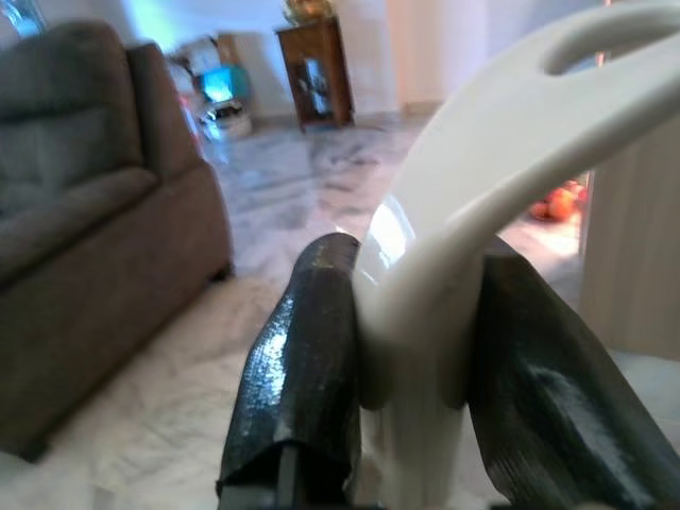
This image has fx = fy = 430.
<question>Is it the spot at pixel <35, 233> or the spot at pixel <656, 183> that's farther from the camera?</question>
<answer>The spot at pixel <35, 233>.</answer>
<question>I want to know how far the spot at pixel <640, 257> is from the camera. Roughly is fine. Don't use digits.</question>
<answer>Eighty-six centimetres.</answer>
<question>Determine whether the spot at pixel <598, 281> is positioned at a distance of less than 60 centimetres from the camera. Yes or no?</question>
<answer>No.</answer>
